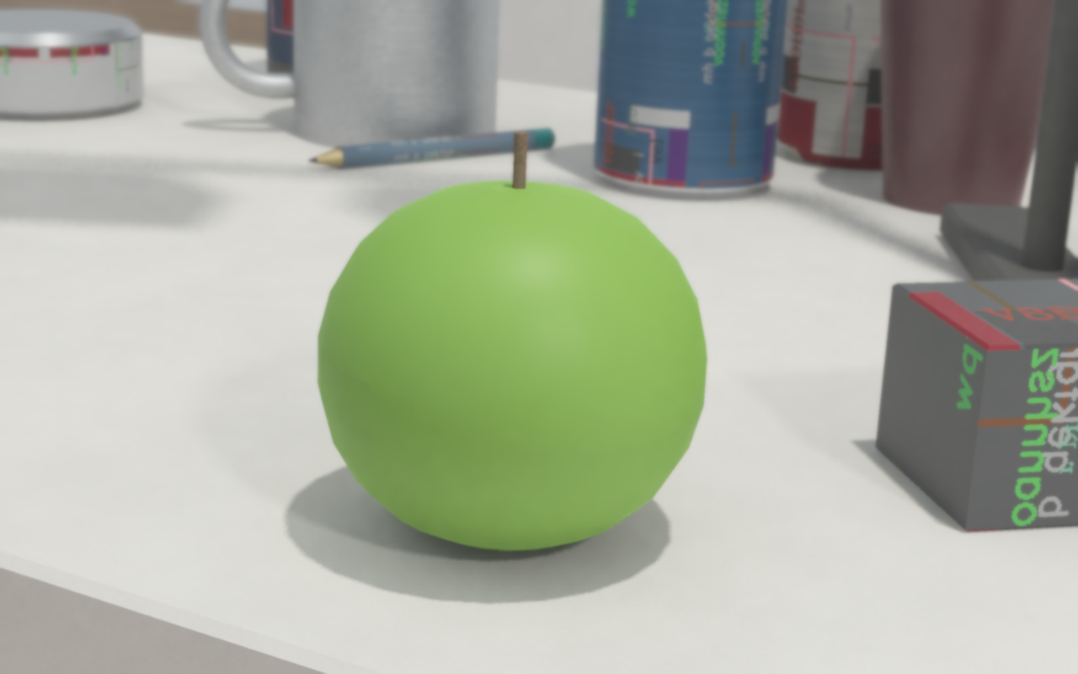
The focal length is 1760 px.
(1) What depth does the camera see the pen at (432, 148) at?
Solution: ~662 mm
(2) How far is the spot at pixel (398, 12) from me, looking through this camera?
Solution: ~661 mm
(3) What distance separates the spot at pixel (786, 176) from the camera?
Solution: ~665 mm
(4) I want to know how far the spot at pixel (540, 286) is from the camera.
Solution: ~298 mm
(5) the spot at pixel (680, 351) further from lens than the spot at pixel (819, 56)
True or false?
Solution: false
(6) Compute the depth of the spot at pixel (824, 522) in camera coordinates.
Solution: ~350 mm
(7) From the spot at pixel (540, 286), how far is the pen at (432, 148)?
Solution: ~372 mm
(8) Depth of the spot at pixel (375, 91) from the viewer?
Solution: ~670 mm
